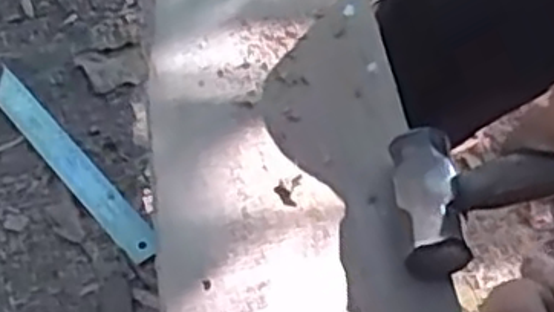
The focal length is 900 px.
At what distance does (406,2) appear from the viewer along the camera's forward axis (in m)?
0.728

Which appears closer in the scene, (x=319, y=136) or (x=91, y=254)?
(x=319, y=136)

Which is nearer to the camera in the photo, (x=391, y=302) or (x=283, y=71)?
(x=391, y=302)

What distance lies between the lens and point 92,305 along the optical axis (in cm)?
82.2

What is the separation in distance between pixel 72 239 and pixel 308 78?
13.76 inches

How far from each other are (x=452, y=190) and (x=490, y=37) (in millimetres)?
210

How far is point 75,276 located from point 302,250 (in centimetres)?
36.8

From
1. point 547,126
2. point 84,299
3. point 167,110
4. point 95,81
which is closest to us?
point 547,126

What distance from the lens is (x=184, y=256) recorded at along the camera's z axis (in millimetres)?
528

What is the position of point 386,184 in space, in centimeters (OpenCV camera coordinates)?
(6.9, 1.8, 57.1)

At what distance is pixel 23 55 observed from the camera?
1000 millimetres

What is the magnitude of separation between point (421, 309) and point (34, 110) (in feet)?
1.877

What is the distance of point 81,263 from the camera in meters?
0.846

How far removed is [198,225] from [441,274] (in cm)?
14.7

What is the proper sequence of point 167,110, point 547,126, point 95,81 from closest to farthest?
point 547,126, point 167,110, point 95,81

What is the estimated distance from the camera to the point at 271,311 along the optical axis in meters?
0.513

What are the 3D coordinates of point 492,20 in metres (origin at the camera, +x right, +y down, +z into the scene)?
(0.162, -0.102, 0.690)

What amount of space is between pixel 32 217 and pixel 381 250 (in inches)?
17.57

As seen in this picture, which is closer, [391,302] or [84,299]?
[391,302]

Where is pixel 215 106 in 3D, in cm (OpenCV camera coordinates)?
(-4.2, -3.3, 60.3)

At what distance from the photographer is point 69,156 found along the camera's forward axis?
921mm

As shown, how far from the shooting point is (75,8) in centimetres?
107.2

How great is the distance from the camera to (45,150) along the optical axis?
0.925 metres
